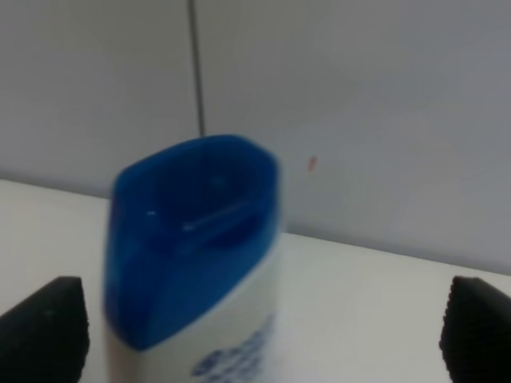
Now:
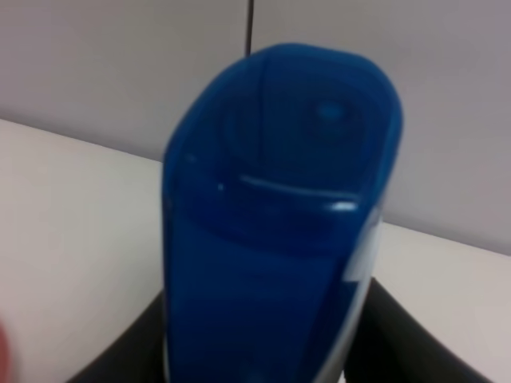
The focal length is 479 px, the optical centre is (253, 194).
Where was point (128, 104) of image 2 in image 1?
[114, 155]
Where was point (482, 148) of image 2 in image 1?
[414, 172]
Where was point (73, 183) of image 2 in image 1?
[70, 228]
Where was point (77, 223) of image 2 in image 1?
[75, 263]
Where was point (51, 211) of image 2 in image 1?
[52, 254]
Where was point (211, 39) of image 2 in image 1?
[179, 97]
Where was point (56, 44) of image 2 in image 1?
[48, 109]
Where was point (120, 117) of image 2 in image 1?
[108, 166]
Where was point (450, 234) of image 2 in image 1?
[402, 247]
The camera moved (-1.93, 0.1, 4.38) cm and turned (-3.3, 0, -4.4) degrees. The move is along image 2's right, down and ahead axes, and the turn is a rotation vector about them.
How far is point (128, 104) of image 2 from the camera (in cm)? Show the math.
Same point in image 1: (114, 155)
Lens distortion: small
Corrected for the turn = (114, 155) rotated by (3.3, 0, 4.4) degrees = (118, 116)
Shift in y = 116 - 104 = 12 px
Pixels from centre = 116 - 194 = -78 px
Depth = (focal length * move down - pixels from centre * move ahead) / shift = (479 * 0.1 - (-78) * 4.38) / 12 = (47.9 - (-341.64)) / 12 = 389.54 / 12 = 32.5 cm
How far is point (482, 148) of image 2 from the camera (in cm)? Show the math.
Same point in image 1: (414, 172)
Lens distortion: small
Corrected for the turn = (414, 172) rotated by (3.3, 0, 4.4) degrees = (417, 157)
Shift in x = 417 - 482 = -65 px
Pixels from centre = 417 - 253 = 164 px
Depth = (focal length * move right - pixels from centre * move ahead) / shift = (479 * (-1.93) - 164 * 4.38) / (-65) = (-924.47 - 718.32) / (-65) = -1642.79 / (-65) = 25.3 cm
